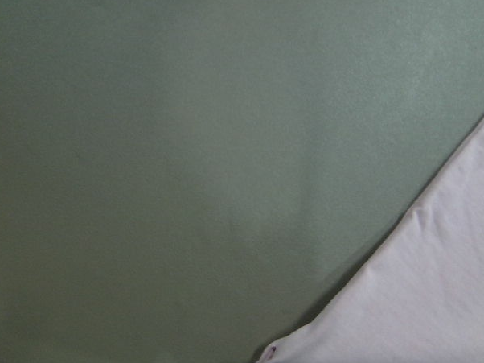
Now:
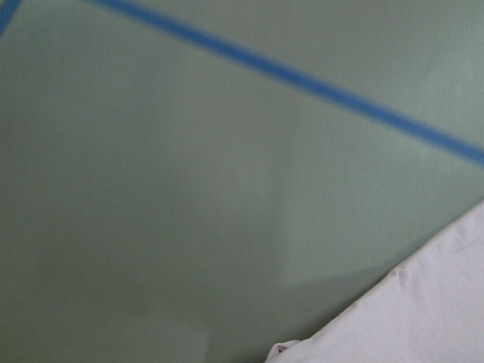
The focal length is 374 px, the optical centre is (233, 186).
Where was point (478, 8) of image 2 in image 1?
out of view
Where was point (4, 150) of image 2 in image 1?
out of view
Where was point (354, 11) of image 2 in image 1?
out of view
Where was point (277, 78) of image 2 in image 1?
out of view
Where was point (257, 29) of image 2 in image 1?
out of view
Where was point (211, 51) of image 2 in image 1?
out of view
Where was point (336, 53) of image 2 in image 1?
out of view
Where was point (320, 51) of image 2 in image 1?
out of view
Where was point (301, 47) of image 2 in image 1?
out of view
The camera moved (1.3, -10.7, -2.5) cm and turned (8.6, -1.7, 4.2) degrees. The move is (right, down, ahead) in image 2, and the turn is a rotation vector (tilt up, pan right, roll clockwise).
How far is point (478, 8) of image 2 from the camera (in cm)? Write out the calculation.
Same point in image 1: out of view, so can't triangulate
Estimated depth ≈ 24.8 cm
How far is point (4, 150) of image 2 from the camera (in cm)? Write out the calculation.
Same point in image 1: out of view, so can't triangulate
Estimated depth ≈ 21.4 cm
